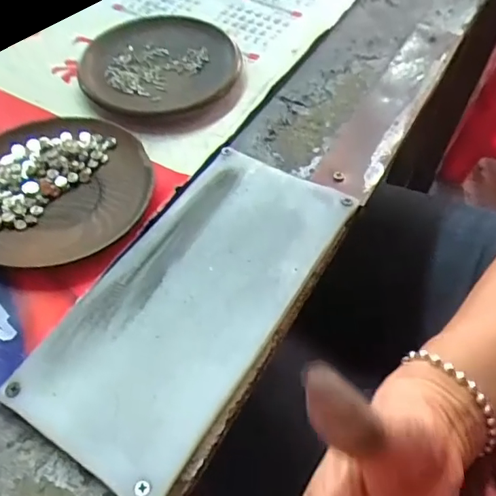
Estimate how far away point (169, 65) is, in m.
0.385
